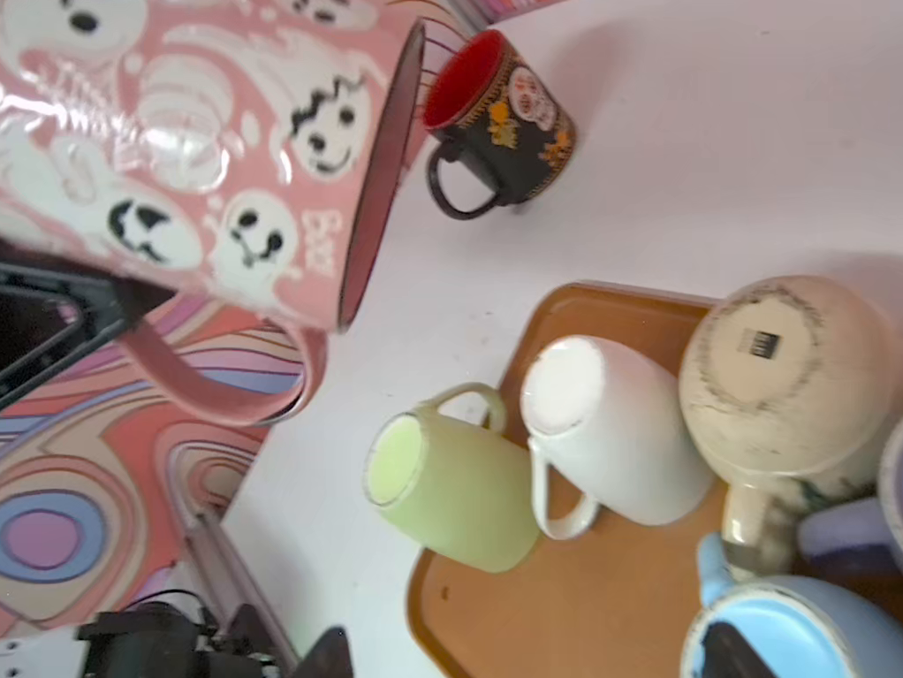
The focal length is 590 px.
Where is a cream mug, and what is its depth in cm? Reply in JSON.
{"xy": [606, 432], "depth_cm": 29.4}
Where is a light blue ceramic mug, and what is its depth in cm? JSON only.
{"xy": [853, 667], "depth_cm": 18.7}
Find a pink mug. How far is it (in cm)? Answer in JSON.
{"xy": [82, 82], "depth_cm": 12.4}
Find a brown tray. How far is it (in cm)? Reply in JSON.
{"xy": [553, 642], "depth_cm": 36.2}
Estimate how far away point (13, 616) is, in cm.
63.2
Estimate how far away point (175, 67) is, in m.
0.124
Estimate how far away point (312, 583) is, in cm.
54.5
